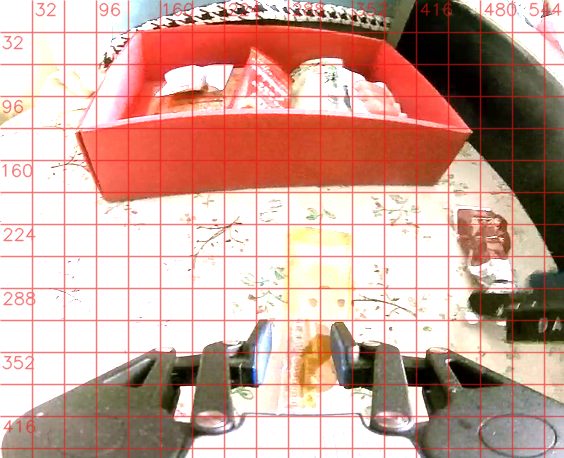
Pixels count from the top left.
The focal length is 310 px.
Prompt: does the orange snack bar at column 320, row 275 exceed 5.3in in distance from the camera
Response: yep

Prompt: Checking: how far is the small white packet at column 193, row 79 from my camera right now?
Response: Roughly 8.6in.

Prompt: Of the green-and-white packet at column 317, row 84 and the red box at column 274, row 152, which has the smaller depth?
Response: The red box is closer.

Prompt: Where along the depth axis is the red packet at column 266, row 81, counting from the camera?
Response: I'd say 10.1in.

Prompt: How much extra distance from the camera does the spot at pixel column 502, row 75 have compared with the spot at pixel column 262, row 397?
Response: About 3.2in.

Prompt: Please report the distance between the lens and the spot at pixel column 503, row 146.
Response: 10.6in or so.

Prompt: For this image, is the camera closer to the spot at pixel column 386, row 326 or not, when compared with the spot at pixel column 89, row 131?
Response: nope

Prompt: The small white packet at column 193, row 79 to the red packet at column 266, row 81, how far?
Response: Straight line: 2.7in.

